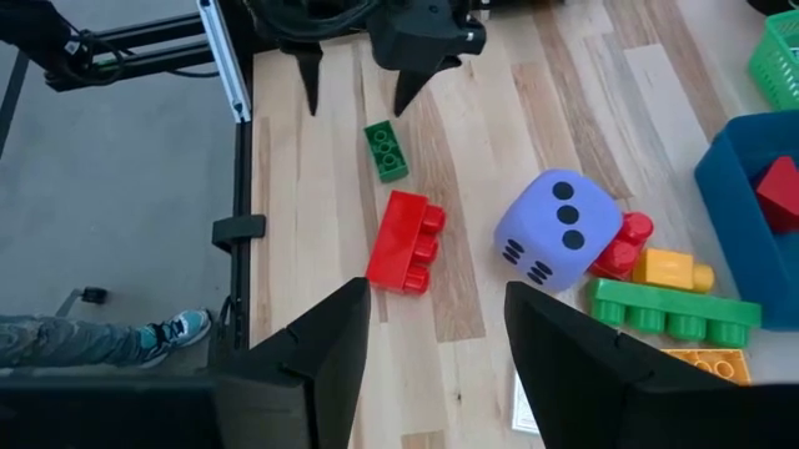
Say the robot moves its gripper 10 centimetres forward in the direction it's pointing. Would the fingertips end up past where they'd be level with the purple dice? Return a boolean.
False

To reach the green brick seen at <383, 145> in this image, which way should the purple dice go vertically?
up

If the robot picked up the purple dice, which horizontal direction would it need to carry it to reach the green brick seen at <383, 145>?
left

